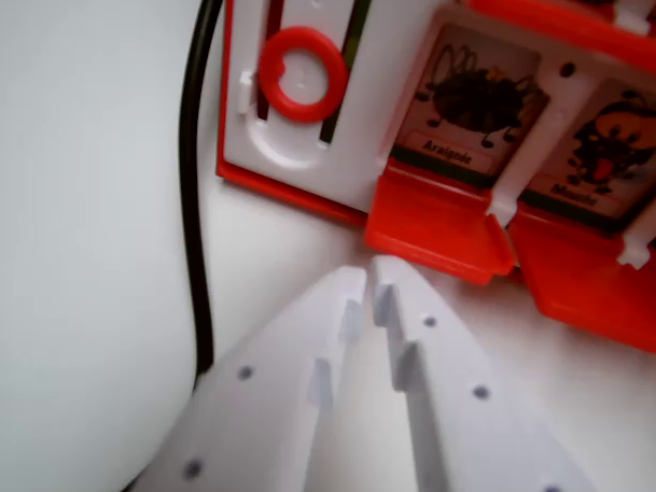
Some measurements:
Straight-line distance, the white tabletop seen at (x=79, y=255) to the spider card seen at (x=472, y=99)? 4.4 inches
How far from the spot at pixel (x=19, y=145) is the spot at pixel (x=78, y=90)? 0.9 inches
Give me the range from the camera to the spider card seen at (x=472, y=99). 3.1 inches
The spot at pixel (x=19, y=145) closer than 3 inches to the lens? no
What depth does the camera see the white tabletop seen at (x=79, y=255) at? 4.3 inches
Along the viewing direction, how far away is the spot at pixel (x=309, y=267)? 4.2 inches
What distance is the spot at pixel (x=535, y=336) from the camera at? 4.1 inches
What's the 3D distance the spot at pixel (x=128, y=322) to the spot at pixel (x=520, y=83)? 4.5 inches
